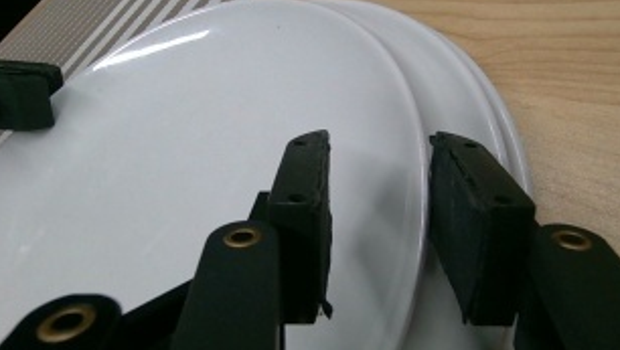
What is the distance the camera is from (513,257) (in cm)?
7.1

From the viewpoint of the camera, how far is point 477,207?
0.236 ft

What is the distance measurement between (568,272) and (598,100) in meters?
0.084

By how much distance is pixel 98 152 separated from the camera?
0.672ft

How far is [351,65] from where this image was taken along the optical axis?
15.0 centimetres

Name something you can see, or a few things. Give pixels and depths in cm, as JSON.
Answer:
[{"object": "top plate", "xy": [219, 164], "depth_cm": 17.6}]

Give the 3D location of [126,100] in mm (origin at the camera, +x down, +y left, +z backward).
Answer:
(-35, 84, -209)

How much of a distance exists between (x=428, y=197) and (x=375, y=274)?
0.069 ft

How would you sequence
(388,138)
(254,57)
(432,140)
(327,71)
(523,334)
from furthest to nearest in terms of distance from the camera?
1. (254,57)
2. (327,71)
3. (388,138)
4. (432,140)
5. (523,334)

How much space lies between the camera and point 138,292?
6.47 inches

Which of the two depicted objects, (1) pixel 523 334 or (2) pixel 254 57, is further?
(2) pixel 254 57

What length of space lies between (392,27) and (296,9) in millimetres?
41

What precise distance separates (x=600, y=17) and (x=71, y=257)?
0.214 meters

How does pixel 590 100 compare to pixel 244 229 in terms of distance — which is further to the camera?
pixel 590 100

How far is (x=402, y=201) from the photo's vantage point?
0.106 metres

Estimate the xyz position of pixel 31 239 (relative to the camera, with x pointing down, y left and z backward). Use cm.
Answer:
(2.7, 11.6, -19.4)

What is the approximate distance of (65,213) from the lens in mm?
197

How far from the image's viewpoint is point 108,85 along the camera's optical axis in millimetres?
211
